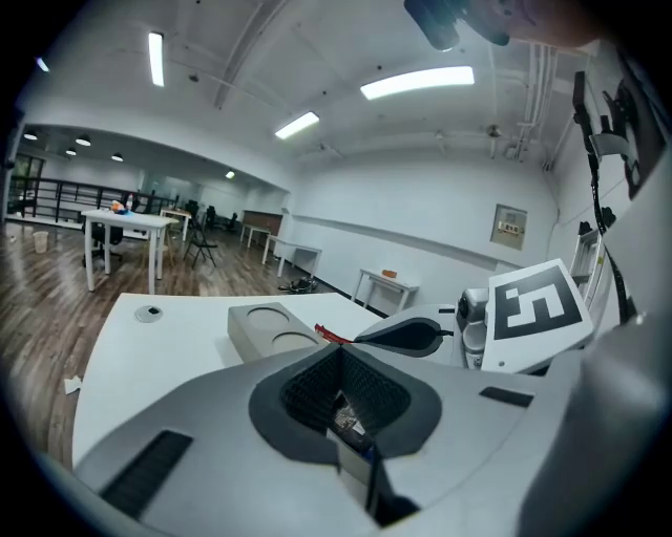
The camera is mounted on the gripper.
The surface at [226, 157] lies at roughly 9.1 ft from the camera.
Of the surface at [218, 185] and the grey box seen at [267, 325], the more distant from the viewpoint is the surface at [218, 185].
The range from the camera to the surface at [214, 187] is 14.5 ft.
From the viewpoint of this photo, the surface at [211, 290] is 5.5 ft away.
The surface at [453, 252] appears at a camera distance of 6.6 ft.
